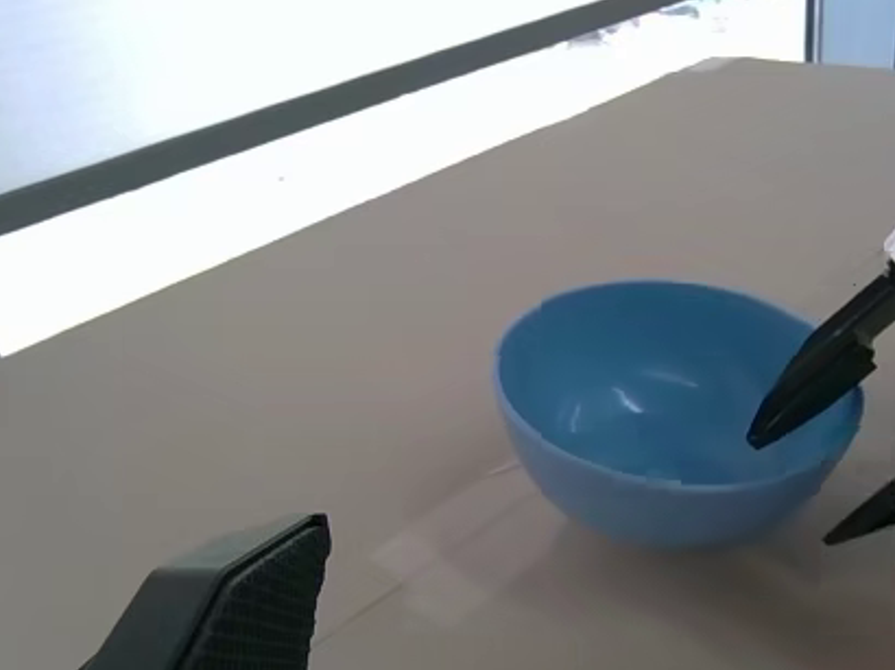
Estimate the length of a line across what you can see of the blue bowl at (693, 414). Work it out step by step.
Physical size ~ 12.6 cm
Endpoints: (503, 414), (861, 414)
Size in the image = 861 - 503 = 358 px
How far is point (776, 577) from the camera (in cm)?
30.2
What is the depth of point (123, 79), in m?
0.73
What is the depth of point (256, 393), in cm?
48.1
